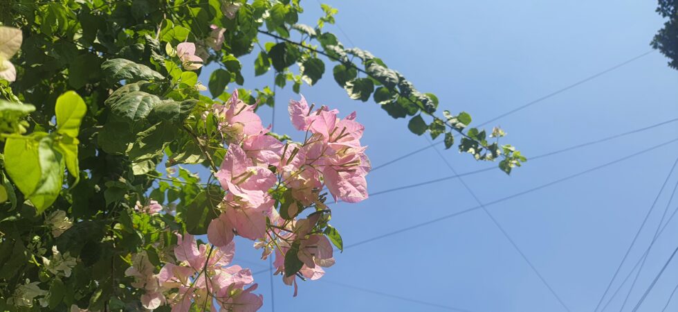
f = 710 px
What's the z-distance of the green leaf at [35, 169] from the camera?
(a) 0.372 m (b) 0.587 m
b

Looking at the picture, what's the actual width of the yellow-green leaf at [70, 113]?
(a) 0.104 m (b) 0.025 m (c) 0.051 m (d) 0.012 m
b

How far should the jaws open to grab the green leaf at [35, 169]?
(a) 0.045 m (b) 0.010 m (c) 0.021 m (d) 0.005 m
a

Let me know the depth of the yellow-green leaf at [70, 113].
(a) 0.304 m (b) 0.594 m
b

